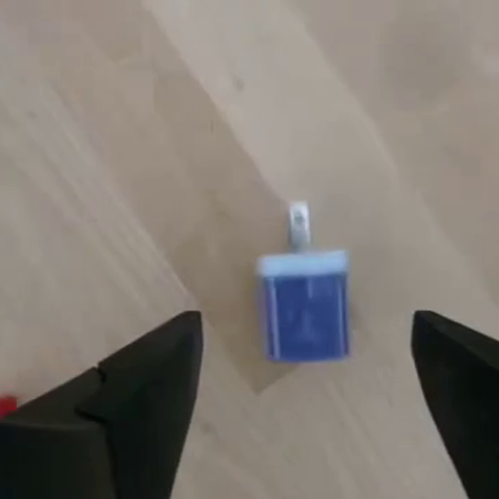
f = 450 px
Along the approach axis only, how far from the fingertips to the blue charger at pixel column 304, row 305, in mm? 31 millimeters ahead.
